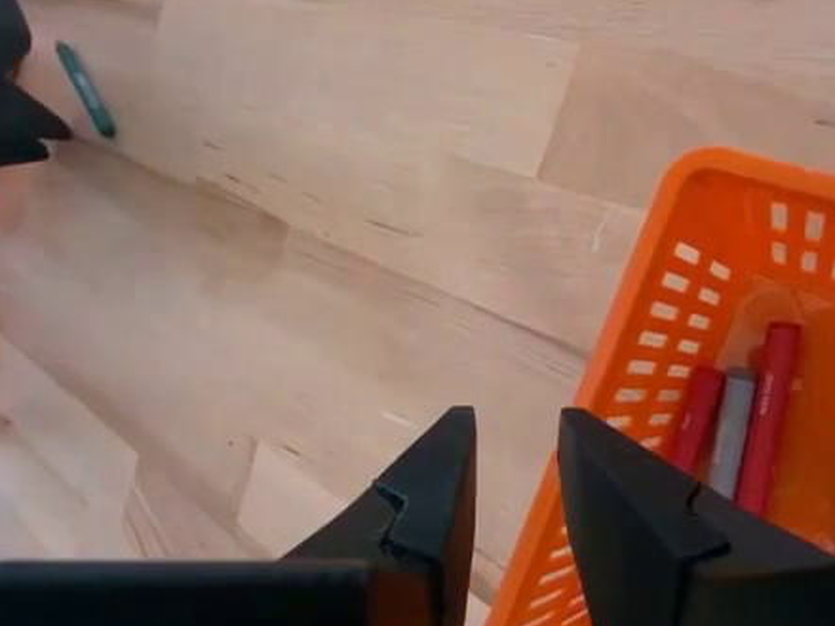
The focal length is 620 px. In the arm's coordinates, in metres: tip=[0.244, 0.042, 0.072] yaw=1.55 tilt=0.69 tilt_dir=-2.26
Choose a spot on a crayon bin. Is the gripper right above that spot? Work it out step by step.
Crayon bin: pixel (813, 417)
Going straight down, the gripper lands at: (624, 409)
Error right in the image ≈ 0.039 m
Error up in the image ≈ -0.003 m
Image right, in the arm's axes = (cos(yaw), sin(yaw)) = (cos(1.55), sin(1.55)) = (0.021, 1.000)
Image up, in the arm's axes = (-sin(yaw), cos(yaw)) = (-1.000, 0.021)
Move = error right × image right + error up × image up = 0.039 × (0.021, 1.000) + (-0.003) × (-1.000, 0.021) = (0.004, 0.039) m
New position = tip + move = (0.244, 0.042) + (0.004, 0.039) = (0.248, 0.081) m
Length of the move = √(0.004² + 0.039²) = 0.039 m
Lined up (within 0.02 m)? 0.039 ≥ 0.02, so no
